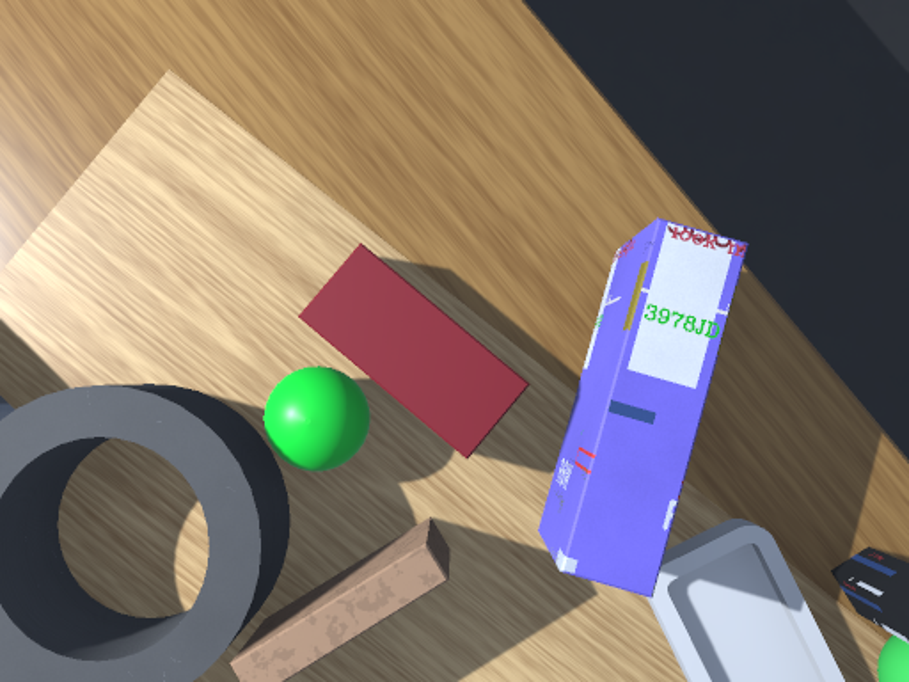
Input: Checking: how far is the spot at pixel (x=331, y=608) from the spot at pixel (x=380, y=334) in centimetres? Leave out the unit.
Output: 9.7
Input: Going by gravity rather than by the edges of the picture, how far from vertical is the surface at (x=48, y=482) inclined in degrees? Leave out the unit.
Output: 0
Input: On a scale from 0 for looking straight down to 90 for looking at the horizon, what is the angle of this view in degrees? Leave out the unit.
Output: 3
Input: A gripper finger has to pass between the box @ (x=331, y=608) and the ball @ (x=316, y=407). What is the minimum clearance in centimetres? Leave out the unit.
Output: 3.7
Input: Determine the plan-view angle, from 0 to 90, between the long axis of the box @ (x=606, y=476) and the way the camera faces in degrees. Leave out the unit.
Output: 16
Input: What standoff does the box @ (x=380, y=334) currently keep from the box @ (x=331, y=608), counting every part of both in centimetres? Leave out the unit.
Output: 2.9
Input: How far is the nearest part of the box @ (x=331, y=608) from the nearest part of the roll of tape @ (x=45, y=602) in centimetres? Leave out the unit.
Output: 0.4
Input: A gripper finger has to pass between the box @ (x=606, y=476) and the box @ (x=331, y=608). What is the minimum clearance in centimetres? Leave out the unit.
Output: 3.6
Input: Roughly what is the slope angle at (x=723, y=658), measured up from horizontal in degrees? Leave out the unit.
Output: 0
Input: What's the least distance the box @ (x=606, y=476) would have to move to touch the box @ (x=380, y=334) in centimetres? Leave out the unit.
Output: 2.2
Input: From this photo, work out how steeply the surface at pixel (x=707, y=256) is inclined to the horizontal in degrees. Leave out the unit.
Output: 0
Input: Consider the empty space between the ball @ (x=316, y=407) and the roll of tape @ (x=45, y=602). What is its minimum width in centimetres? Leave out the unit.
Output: 0.6
